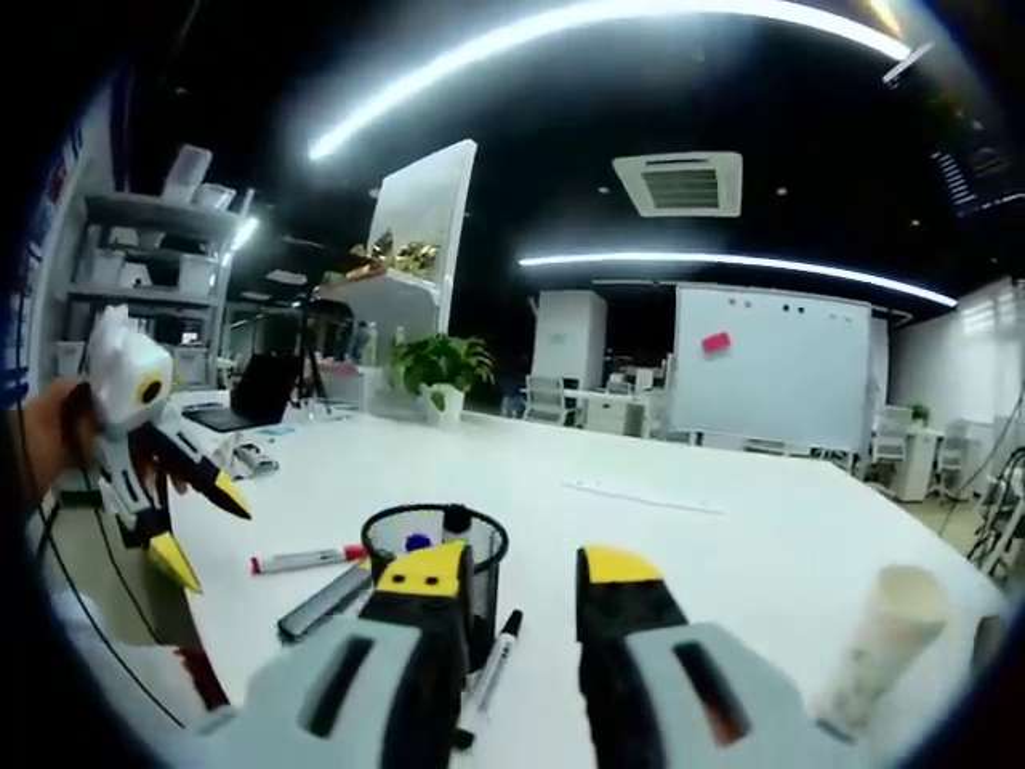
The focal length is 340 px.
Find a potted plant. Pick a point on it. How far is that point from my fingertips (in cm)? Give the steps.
Where the fingertips would meet: at (555, 522), depth ≈ 12.8 cm
Potted plant: at (439, 367), depth ≈ 101.1 cm
Forward = object depth - fingertip depth = 101.1 - 12.8 = 88.3 cm
Right of the fingertips ≈ -28.1 cm
Down from the fingertips ≈ -10.8 cm
Straight-line distance = √(forward² + right² + down²) = √(88.3² + (-28.1)² + (-10.8)²) = 93.3 cm
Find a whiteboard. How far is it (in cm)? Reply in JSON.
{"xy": [788, 380], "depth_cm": 100.9}
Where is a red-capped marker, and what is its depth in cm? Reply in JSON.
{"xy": [290, 561], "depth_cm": 21.9}
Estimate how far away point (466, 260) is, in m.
4.60
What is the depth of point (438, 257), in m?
1.38
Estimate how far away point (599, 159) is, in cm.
216.2
